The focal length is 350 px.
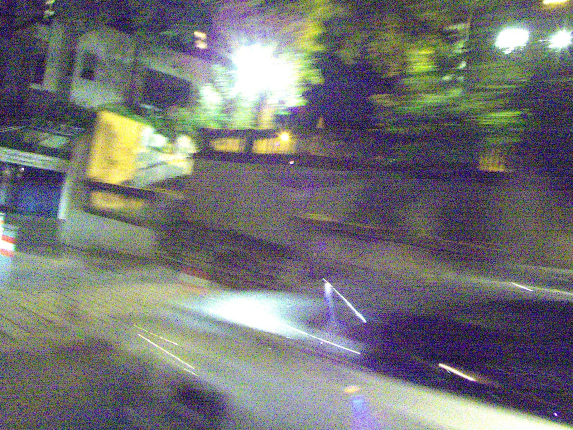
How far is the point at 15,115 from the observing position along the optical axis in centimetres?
2145

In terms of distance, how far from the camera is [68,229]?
36.1ft

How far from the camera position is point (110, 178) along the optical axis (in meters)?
11.4

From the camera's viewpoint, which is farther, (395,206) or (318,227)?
(395,206)

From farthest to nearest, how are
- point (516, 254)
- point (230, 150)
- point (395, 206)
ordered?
point (230, 150)
point (395, 206)
point (516, 254)

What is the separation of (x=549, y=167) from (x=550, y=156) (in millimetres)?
152

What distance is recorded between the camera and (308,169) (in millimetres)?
10010

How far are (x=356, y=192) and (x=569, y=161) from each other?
5360mm

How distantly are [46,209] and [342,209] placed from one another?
1656cm

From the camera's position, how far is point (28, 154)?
16.4 meters

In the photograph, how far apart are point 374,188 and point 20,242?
10.3 metres

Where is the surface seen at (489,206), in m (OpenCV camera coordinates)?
(4.60, -0.19, 7.84)

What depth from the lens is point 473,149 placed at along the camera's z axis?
474 centimetres

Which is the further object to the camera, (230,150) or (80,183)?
(230,150)

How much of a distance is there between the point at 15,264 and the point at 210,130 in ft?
24.3

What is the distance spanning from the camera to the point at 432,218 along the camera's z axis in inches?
330

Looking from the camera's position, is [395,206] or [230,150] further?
[230,150]

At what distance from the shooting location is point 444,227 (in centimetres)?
820

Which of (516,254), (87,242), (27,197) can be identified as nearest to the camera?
(516,254)

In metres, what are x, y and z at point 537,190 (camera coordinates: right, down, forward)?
(3.41, -0.32, 4.69)

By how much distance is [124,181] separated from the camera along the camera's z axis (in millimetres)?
11769

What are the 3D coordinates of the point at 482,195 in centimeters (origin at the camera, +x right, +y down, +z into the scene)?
(445, -43, 787)

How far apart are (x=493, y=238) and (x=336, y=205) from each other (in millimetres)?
3901
